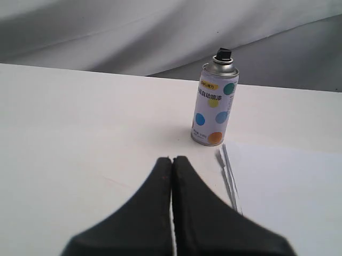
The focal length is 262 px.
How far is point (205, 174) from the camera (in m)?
0.392
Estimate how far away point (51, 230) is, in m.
0.296
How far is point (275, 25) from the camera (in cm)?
88.7
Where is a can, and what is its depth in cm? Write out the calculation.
Pixel: (215, 102)
Endpoints: (202, 145), (226, 49)
Size in the image = sqrt((226 - 202)^2 + (145 - 49)^2) = 99 px
Physical size ≈ 16.3 cm
Depth = focal length * physical size / size in the image = 262 * 16.3 / 99 = 43.1 cm
